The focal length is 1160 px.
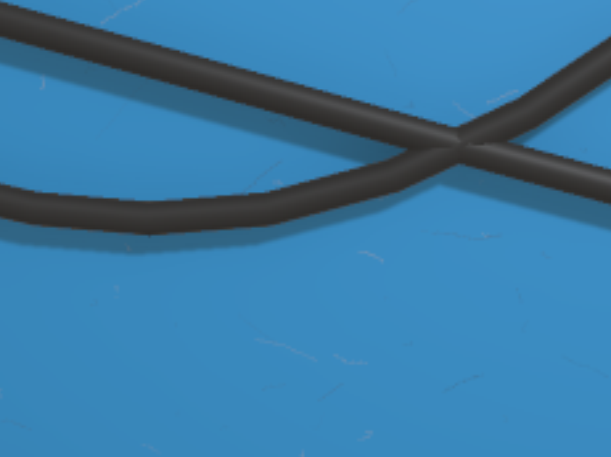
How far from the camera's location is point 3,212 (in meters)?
0.209

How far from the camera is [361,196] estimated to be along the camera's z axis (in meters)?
0.206

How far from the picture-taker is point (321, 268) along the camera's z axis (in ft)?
0.701

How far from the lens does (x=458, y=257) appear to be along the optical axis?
0.212 meters

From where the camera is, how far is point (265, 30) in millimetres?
209

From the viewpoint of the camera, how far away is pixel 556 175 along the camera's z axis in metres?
0.203

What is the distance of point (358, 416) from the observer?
217 millimetres
